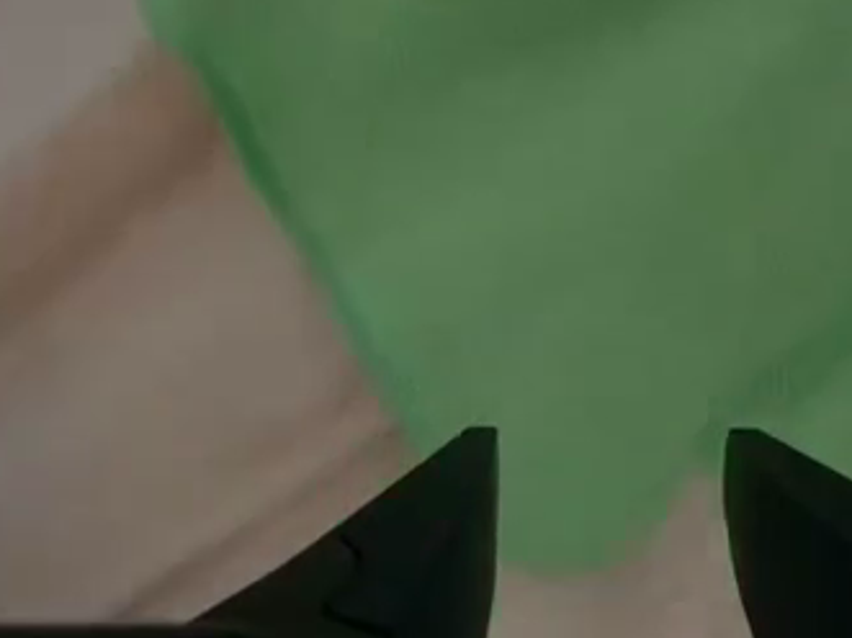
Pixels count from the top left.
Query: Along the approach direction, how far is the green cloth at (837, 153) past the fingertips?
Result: Approximately 3.0 inches
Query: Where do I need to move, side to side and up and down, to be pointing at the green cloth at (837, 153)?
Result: Right 1.9 inches; up 1.2 inches
